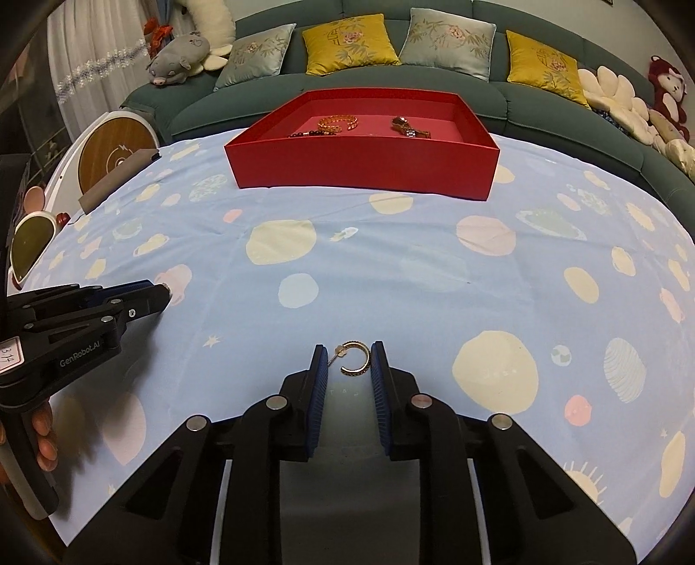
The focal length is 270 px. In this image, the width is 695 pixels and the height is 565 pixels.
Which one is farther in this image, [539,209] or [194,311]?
[539,209]

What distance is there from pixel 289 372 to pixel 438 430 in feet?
0.27

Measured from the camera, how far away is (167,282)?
0.17 metres

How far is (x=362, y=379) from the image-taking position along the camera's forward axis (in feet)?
0.39

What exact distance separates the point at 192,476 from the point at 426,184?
0.753ft

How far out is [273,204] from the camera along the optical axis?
0.717ft

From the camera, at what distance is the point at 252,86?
33.99 inches

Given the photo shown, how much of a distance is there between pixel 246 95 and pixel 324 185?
3.128 feet

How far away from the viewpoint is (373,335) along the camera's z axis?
134mm

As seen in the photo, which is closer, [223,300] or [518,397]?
[518,397]

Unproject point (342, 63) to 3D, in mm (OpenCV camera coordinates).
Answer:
(-25, -944, 874)

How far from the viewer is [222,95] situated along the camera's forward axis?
87.7 cm

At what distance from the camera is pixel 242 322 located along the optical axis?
14.6cm

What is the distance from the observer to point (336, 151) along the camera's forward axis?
19.6cm

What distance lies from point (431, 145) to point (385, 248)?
0.09 metres

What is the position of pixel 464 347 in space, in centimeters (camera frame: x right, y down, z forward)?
(5.9, 3.3, 12.3)

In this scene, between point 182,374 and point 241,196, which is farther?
point 241,196
